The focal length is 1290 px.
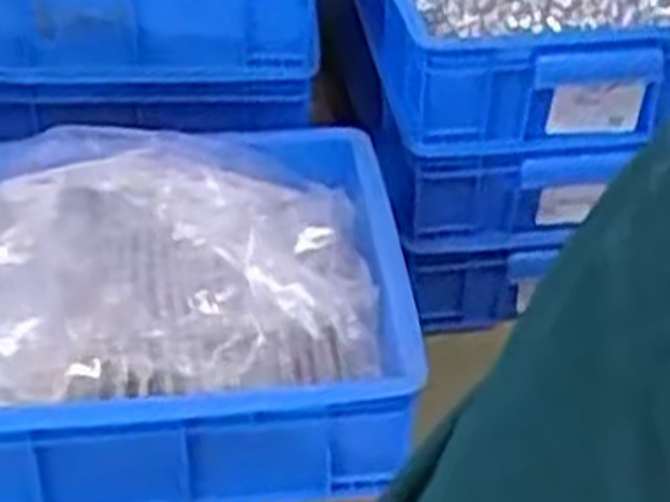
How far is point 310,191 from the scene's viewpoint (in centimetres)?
100.6

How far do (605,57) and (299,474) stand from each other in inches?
17.21

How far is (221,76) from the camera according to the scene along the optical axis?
110.1 centimetres

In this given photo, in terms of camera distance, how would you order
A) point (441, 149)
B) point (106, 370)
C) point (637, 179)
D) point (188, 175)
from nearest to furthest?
point (637, 179)
point (106, 370)
point (188, 175)
point (441, 149)

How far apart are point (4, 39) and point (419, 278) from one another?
0.406 meters

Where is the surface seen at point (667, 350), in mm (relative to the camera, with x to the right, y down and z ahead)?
(54, 16, 208)

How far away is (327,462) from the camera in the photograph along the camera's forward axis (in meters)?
0.861

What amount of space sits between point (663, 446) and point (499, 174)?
0.903 m

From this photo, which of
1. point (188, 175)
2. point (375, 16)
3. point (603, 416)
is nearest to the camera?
point (603, 416)

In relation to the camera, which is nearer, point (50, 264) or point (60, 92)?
point (50, 264)

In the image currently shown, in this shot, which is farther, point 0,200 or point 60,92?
point 60,92

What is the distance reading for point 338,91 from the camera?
3.931 ft

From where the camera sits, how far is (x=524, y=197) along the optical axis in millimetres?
1111

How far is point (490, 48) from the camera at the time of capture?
1.036 metres

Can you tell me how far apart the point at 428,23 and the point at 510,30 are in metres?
0.070

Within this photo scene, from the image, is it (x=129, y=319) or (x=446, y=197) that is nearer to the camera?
(x=129, y=319)

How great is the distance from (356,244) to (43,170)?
246mm

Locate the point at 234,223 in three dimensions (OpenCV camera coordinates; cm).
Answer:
(-7.0, -1.9, 90.5)

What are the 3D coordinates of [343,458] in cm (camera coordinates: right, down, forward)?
(0.6, 13.7, 86.1)

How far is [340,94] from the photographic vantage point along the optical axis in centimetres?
120.0

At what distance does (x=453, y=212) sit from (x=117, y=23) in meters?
0.326

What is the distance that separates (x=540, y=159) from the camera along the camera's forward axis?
1.098 meters

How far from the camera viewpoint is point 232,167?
3.259 feet
